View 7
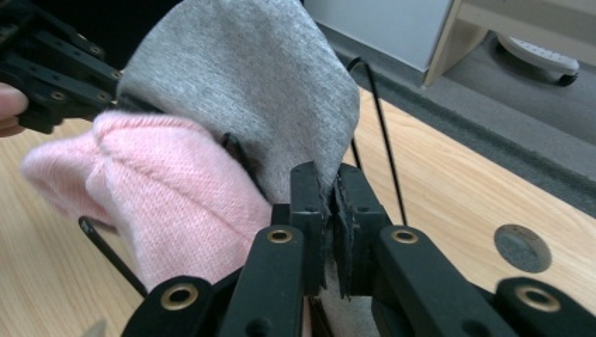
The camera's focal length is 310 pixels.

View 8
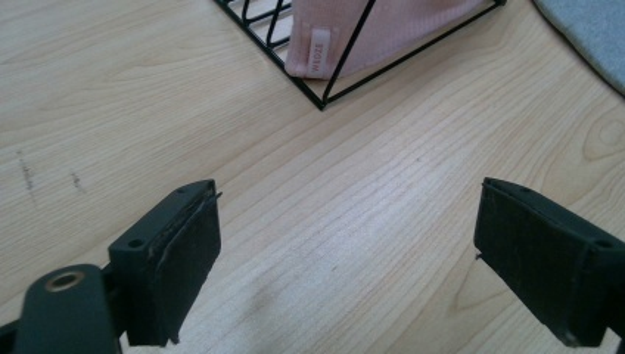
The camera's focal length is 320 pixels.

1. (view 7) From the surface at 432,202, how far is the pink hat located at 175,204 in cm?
28.4 cm
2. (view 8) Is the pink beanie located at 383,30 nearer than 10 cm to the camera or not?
No
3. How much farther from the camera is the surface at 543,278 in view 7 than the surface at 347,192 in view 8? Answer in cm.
9.7 cm
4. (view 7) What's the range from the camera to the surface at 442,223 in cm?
30.5 cm
